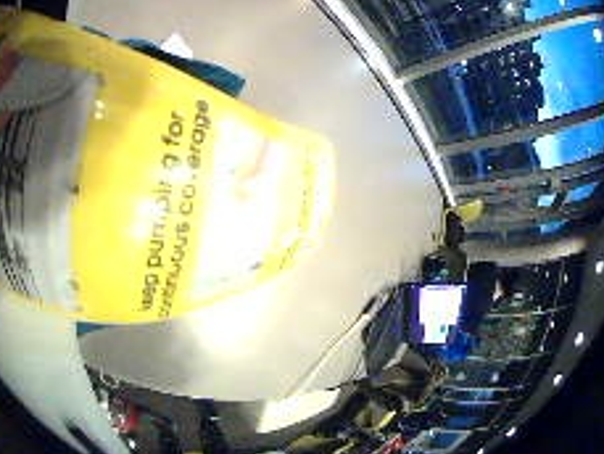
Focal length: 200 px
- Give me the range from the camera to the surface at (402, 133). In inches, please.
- 27 in
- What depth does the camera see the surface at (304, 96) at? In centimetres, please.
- 35 cm
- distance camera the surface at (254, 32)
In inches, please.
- 10 in
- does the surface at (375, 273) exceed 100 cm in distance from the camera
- no
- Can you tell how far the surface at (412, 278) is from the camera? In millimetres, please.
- 805 mm
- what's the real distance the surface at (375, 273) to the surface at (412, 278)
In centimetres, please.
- 34 cm
